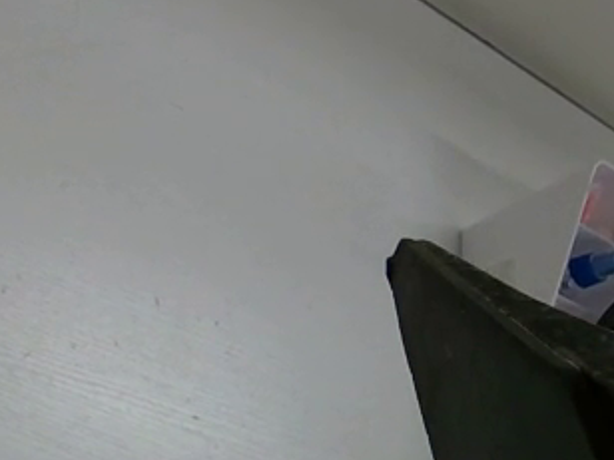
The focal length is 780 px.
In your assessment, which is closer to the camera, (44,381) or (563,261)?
(44,381)

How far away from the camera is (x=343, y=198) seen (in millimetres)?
620

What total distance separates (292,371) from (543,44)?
0.518m

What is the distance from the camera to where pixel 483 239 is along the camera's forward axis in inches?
26.24

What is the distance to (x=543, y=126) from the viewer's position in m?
0.851

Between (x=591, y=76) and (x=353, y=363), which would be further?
(x=591, y=76)

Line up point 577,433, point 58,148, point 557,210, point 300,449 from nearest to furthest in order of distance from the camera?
point 577,433, point 58,148, point 300,449, point 557,210

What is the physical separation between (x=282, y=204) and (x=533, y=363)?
0.482 m

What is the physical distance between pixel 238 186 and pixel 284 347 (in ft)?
0.384

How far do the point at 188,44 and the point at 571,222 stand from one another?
0.308 meters

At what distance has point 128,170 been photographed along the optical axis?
0.500 meters

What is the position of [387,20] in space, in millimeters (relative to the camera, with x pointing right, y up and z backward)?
(75, 199, -747)

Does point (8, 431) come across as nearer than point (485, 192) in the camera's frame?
Yes

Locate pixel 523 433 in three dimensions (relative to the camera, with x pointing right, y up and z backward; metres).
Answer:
(0.026, -0.024, -0.101)

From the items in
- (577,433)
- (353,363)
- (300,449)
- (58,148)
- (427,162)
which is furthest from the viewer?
(427,162)

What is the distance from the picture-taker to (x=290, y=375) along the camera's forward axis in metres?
0.525

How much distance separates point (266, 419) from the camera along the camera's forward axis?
502mm

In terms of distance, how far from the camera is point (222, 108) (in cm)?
57.3

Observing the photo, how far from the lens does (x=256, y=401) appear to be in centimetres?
50.1

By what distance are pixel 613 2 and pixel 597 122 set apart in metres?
0.157

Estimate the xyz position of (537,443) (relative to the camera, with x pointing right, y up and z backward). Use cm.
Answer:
(2.6, -2.4, -9.7)

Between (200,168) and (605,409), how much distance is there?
1.549ft

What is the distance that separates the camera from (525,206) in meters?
0.643
